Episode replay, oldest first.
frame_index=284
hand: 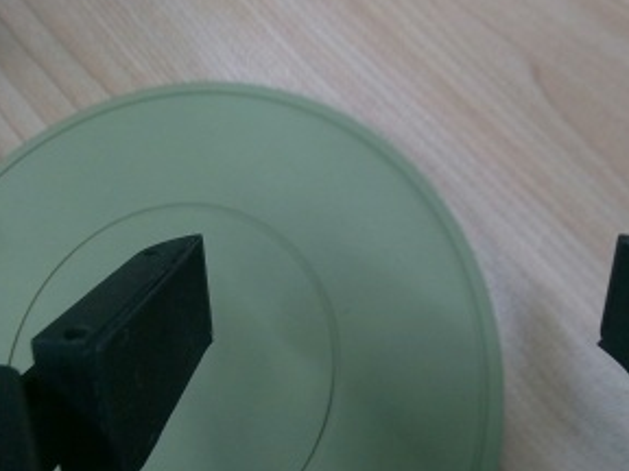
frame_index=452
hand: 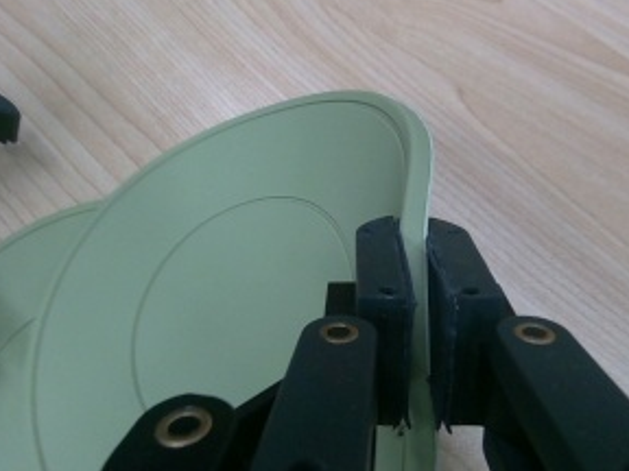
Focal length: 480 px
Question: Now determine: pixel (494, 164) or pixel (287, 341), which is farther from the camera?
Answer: pixel (494, 164)

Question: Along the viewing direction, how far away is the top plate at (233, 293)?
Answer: roughly 160 millimeters

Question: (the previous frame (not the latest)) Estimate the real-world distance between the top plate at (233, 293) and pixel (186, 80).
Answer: roughly 78 millimeters

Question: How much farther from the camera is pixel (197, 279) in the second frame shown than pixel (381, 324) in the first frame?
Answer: 53 millimeters

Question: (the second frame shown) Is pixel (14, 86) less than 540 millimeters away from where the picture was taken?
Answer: yes

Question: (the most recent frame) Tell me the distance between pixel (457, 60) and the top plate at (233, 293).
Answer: roughly 132 millimeters

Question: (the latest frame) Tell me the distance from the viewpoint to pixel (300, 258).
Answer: roughly 156 millimeters

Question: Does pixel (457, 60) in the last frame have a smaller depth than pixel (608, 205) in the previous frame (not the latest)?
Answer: no

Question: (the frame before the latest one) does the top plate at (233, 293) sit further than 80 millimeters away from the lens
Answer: yes

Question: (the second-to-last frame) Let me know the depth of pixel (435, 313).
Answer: roughly 113 millimeters

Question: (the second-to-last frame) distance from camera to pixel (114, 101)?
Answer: roughly 145 millimeters

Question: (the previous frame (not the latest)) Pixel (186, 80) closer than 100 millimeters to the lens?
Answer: no

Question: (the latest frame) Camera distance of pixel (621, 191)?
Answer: roughly 160 millimeters

